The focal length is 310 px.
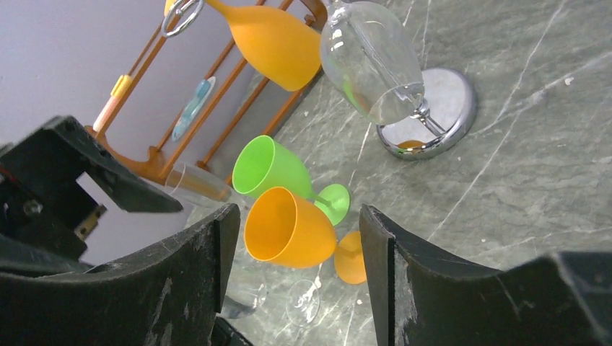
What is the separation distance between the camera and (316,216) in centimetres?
33.4

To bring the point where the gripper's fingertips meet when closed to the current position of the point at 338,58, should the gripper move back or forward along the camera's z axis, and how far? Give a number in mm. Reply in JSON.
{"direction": "forward", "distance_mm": 88}

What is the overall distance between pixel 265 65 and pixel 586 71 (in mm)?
360

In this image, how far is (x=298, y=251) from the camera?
315mm

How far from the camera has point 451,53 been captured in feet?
1.555

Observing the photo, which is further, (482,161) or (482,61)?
(482,61)

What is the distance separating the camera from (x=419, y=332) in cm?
6.8

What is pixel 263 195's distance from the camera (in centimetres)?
36.1

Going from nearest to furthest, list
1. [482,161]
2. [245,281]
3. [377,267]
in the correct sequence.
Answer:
[377,267], [482,161], [245,281]

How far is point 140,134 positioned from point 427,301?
84.8 cm

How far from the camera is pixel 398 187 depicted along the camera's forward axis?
44.0 centimetres

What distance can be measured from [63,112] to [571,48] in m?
0.896

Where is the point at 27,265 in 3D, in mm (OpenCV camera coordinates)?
(-186, 62, 203)

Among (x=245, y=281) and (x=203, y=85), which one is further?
(x=203, y=85)

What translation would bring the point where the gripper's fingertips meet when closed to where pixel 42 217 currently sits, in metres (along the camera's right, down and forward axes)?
(-0.207, 0.017, 0.095)

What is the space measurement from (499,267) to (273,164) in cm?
26.8

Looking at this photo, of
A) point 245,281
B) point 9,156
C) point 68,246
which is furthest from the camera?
point 245,281

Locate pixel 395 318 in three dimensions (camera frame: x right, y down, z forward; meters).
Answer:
(0.023, 0.041, 0.087)

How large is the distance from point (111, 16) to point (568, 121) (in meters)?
0.881

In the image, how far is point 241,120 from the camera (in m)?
0.824

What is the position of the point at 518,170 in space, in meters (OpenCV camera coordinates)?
(0.231, -0.001, 0.346)

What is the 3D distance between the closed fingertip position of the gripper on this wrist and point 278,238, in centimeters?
23.5

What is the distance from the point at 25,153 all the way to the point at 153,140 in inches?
23.29

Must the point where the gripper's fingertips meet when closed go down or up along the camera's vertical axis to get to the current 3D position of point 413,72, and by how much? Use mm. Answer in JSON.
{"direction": "up", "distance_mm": 97}

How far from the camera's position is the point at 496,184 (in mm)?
355

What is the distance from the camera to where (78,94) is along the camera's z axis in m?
0.684

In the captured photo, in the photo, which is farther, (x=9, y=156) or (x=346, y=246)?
(x=346, y=246)
